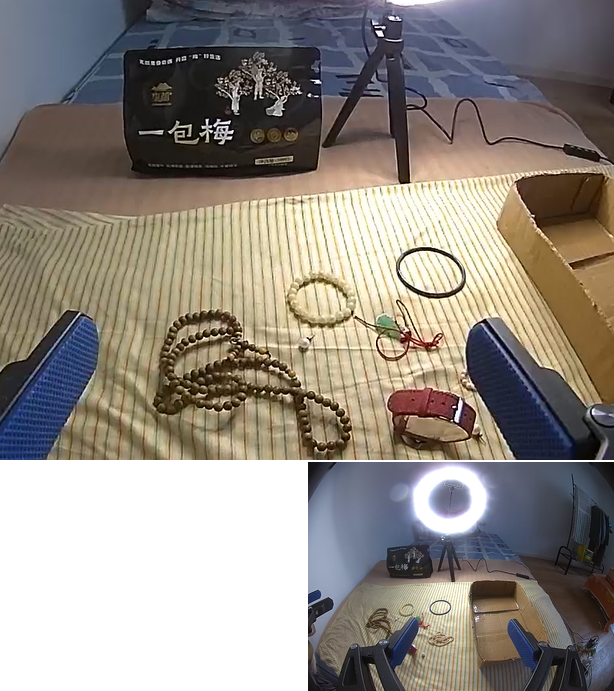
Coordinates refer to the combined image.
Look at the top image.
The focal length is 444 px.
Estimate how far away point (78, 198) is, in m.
0.486
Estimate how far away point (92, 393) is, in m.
0.294
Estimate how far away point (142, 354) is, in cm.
32.8
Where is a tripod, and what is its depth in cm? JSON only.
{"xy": [393, 52], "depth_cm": 49.7}
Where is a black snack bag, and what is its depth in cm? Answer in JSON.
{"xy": [223, 113], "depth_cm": 50.9}
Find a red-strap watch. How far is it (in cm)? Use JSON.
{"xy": [432, 416], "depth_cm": 24.0}
